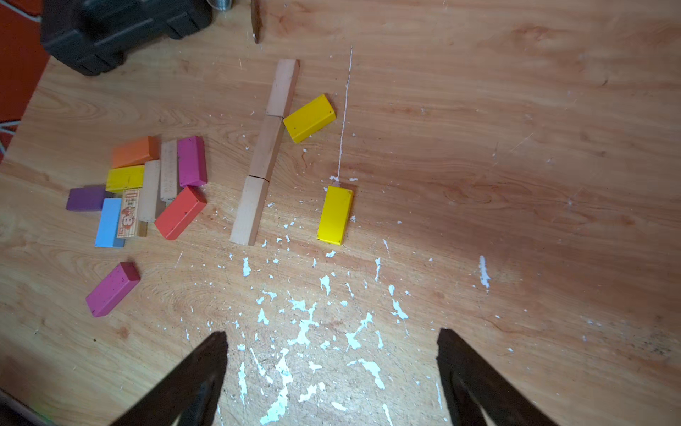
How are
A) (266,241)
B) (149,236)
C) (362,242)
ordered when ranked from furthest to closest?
(149,236) → (266,241) → (362,242)

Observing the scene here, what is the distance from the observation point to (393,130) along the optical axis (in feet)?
0.926

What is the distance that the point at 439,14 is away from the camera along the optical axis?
30.2cm

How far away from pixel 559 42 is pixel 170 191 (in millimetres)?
492

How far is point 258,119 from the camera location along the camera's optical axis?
12.66 inches

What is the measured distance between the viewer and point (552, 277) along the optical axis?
0.225m

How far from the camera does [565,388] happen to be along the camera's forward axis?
0.681 ft

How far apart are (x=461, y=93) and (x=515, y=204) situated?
5.12 inches

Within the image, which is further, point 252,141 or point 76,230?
point 76,230

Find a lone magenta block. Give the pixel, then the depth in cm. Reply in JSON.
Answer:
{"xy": [112, 289], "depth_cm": 29.2}

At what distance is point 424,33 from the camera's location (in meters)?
0.300

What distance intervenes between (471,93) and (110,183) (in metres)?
0.477

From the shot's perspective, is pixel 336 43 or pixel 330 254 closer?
pixel 330 254

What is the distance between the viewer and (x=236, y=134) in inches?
12.74

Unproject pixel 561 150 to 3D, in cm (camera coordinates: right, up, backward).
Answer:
(23.6, 5.5, -24.5)

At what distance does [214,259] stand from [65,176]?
0.291 m

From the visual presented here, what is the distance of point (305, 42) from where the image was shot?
33.2cm

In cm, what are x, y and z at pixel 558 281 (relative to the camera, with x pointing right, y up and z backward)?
(21.2, -6.5, -22.4)
